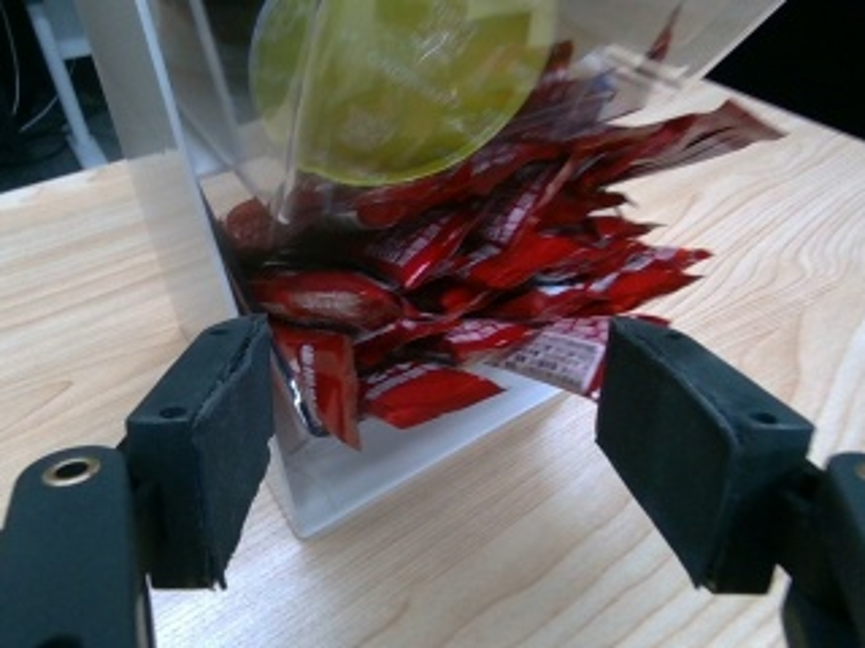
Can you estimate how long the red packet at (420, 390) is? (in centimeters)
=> 2.6 cm
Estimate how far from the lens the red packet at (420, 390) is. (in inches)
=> 5.3 in
